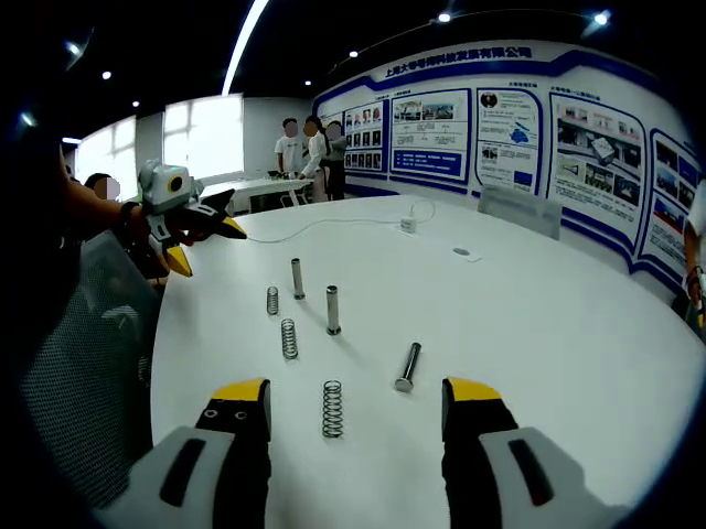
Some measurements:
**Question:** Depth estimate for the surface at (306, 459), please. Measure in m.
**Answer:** I'd say 0.129 meters.

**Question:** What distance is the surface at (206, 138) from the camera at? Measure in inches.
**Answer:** Around 125.0 inches.

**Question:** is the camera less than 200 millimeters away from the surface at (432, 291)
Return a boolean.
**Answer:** False

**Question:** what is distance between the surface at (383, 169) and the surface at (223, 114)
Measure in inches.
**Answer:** It comes to 131.5 inches.

